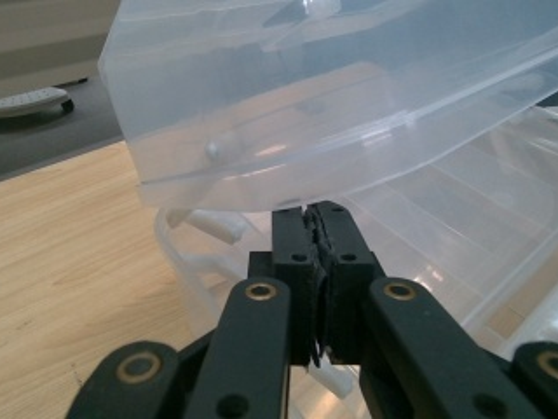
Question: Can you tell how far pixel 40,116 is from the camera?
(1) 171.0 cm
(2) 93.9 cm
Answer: 1

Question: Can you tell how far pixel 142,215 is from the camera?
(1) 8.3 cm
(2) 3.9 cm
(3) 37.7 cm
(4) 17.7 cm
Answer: 3

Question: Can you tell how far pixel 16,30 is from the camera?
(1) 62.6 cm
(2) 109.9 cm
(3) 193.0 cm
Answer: 2

